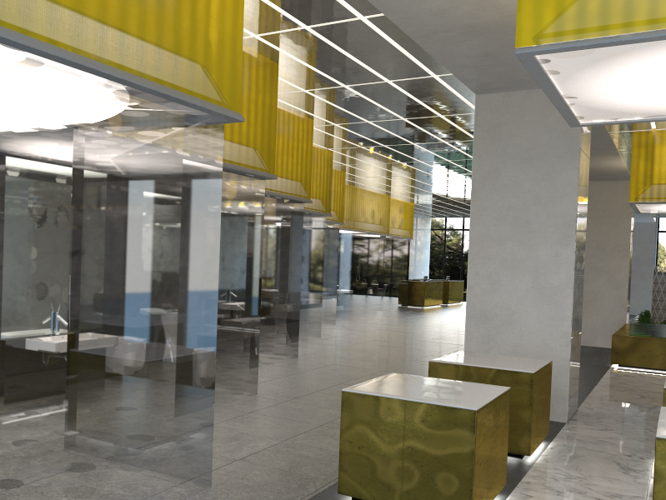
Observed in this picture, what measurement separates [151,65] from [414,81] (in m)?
8.83

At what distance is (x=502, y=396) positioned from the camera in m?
7.77

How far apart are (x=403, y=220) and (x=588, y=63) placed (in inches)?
1348

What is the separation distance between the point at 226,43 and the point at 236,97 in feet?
1.77

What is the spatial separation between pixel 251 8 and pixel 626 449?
7.96 metres

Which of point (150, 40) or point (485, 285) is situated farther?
point (485, 285)

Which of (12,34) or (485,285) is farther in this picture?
(485,285)

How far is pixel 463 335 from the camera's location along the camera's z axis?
26588 millimetres

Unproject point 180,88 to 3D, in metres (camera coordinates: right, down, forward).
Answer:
(-1.39, -1.49, 6.47)

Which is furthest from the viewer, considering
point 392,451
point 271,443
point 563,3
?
point 271,443

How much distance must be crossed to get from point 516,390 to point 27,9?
737 centimetres

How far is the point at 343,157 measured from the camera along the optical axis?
24.2m

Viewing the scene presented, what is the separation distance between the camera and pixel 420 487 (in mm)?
6920

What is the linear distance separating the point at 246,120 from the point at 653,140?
11.7 metres

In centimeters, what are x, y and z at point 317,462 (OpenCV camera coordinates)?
(-20, 256, 863)

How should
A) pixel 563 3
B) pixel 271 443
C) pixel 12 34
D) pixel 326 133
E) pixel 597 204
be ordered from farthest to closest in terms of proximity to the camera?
pixel 597 204, pixel 326 133, pixel 271 443, pixel 563 3, pixel 12 34

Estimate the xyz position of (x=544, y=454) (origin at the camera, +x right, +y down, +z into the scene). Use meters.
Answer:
(2.69, 2.70, 10.05)

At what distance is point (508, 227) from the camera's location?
12.7 meters

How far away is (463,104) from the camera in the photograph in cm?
1629

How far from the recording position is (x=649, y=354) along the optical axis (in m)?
19.5

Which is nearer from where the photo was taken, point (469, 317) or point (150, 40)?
point (150, 40)

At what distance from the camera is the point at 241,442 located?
30.4ft

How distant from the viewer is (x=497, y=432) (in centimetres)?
760
